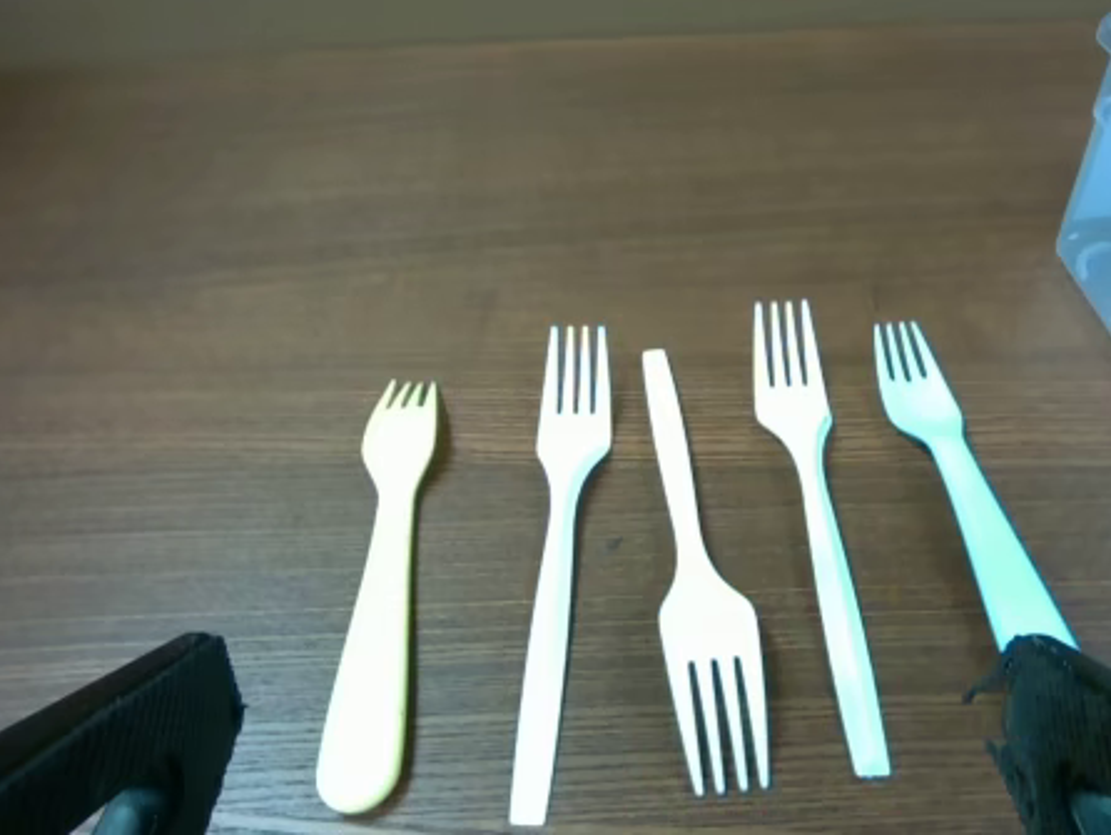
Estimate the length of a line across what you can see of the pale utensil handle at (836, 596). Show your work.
Actual size ≈ 10.6 cm
Edges: (808, 452), (873, 777)
Size in the image = √((873 - 808)² + (777 - 452)²) = 331 px
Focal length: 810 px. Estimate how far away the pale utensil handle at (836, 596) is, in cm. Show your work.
Distance from the camera = focal length · actual size / size in the image = 810 · 10.6 / 331 = 25.9 cm
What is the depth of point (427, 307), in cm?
35.8
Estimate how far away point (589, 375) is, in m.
0.319
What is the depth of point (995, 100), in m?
0.466
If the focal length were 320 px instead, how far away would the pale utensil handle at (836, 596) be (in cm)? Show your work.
Distance from the camera = focal length · actual size / size in the image = 320 · 10.6 / 331 = 10.2 cm
